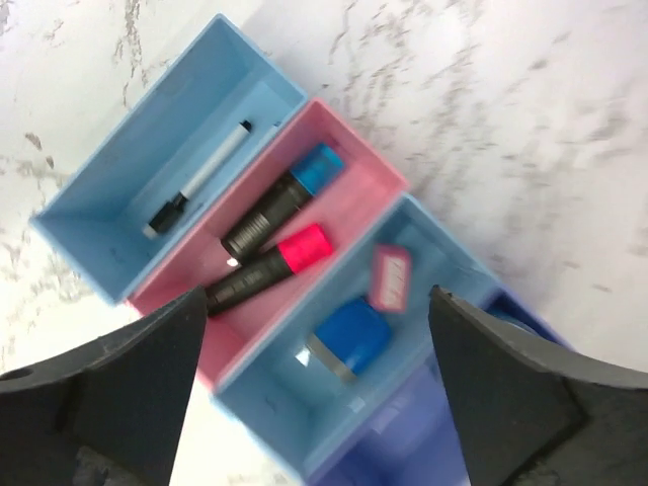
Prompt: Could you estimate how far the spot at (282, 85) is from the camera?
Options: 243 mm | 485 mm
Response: 243 mm

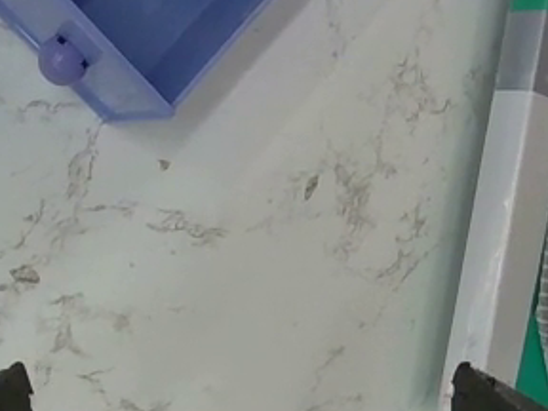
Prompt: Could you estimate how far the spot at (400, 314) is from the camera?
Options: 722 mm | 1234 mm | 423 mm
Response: 423 mm

